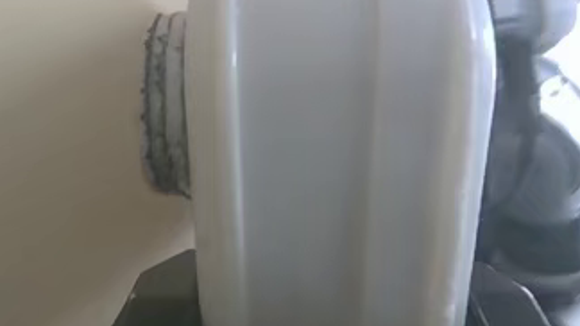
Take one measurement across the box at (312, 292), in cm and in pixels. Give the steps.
Actual size: about 2.4 cm
Edges: (199, 292), (468, 292)
Size in the image = 468 - 199 = 269 px
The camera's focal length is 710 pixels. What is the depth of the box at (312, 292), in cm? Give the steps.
Depth = focal length * actual size / size in the image = 710 * 2.4 / 269 = 6.3 cm
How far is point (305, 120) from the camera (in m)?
0.061
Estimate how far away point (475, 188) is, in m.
0.062
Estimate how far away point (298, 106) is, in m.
0.061
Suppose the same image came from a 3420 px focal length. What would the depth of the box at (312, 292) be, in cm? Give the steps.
Depth = focal length * actual size / size in the image = 3420 * 2.4 / 269 = 30.5 cm
